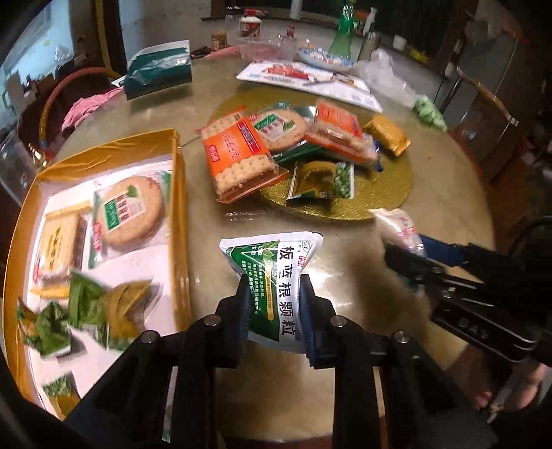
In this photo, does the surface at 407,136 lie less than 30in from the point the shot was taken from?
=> Yes.
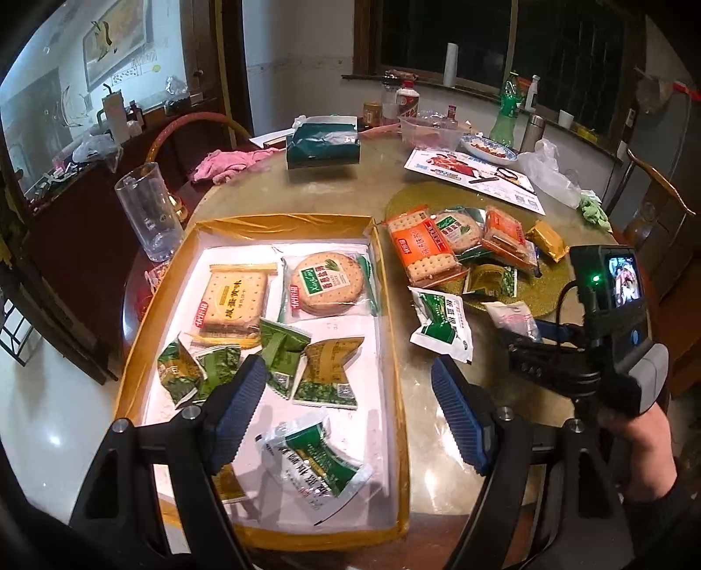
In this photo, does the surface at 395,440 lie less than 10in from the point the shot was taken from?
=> Yes.
